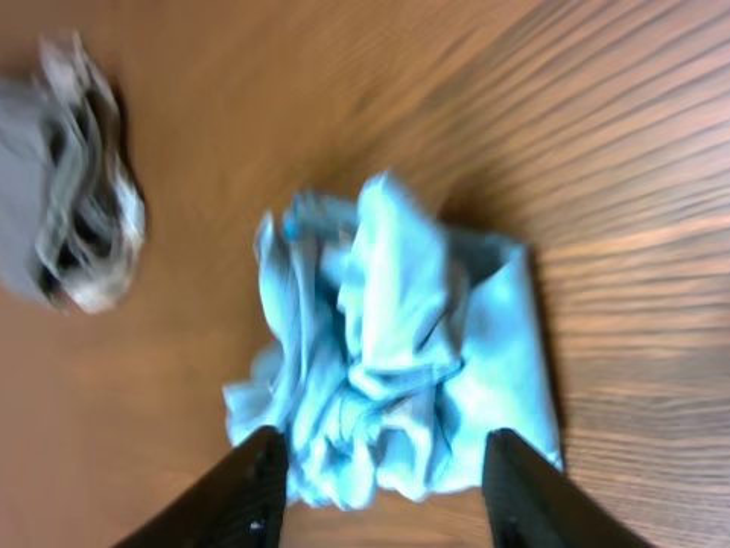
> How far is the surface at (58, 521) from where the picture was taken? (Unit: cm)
103.0
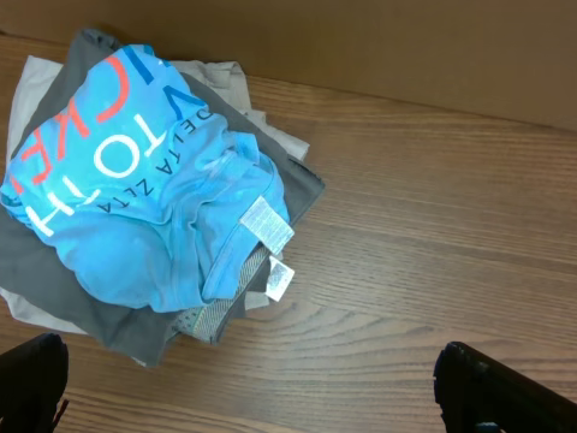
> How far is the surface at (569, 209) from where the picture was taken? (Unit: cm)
47.4
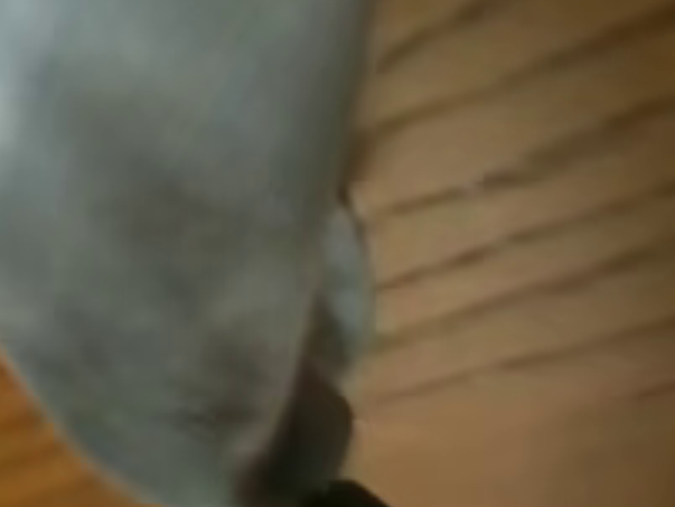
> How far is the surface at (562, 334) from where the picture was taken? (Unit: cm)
15.8
